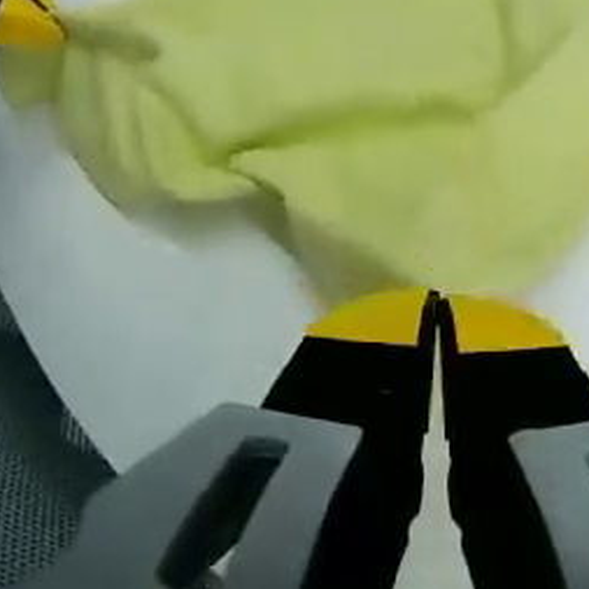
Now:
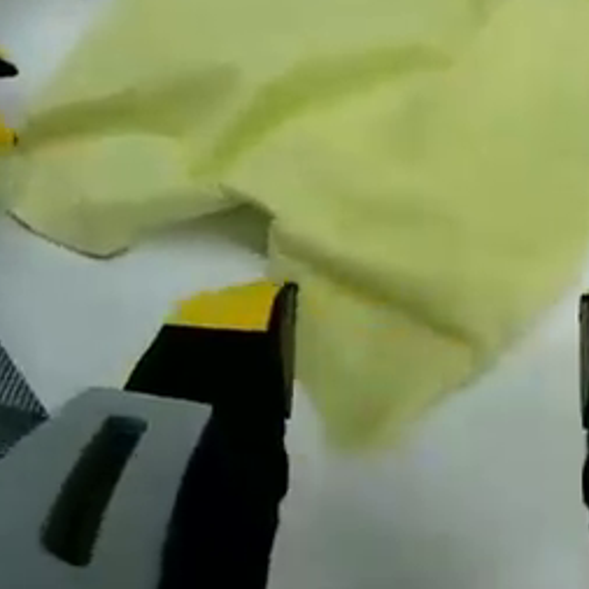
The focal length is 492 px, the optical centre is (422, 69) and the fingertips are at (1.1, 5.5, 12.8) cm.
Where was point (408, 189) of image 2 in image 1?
[407, 233]
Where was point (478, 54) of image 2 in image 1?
[498, 122]
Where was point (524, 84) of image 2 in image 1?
[530, 163]
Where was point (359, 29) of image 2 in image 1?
[395, 66]
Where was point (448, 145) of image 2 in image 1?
[451, 203]
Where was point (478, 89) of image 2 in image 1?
[490, 156]
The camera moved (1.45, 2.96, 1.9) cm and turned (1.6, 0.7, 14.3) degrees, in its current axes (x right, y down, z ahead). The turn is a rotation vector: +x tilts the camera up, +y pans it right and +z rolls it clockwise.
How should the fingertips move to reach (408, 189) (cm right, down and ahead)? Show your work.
Same point in image 1: (407, 233)
Lens distortion: too large to triangulate
Depth by eye ≈ 17.8 cm
Right of the camera ≈ -0.5 cm
Down from the camera ≈ 4.5 cm
From the fingertips = (right, down, depth) − fingertips = (-0.5, 4.5, 17.8) − (1.1, 5.5, 12.8) = (-1.6, -1.0, 5.0) cm
Would the fingertips close on that exact spot? no
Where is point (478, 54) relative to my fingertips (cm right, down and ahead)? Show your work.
Same point in image 1: (498, 122)
Lens distortion: small
Without the rotation = (498, 122) rotated by (-1.6, -0.7, -14.3) degrees = (505, 116)
Parallax in y = 116 − 54 = 62 px
Pixels from centre = 116 − 69 = 47 px
Depth = (focal length × move down − pixels from centre × move ahead) ÷ parallax = (492 × 2.96 − 47 × 1.9) ÷ 62 = (1456.32 − 89.3) ÷ 62 = 1367.02 ÷ 62 = 22.0 cm
Right of the camera = (x − centre x) × depth ÷ focal length = (478 − 422) × 22.0 ÷ 492 = 2.5 cm
Down from the camera = (y − centre y) × depth ÷ focal length = (54 − 69) × 22.0 ÷ 492 = -0.7 cm
From the fingertips = (right, down, depth) − fingertips = (2.5, -0.7, 22.0) − (1.1, 5.5, 12.8) = (1.4, -6.2, 9.2) cm
Would the fingertips close on that exact spot? no
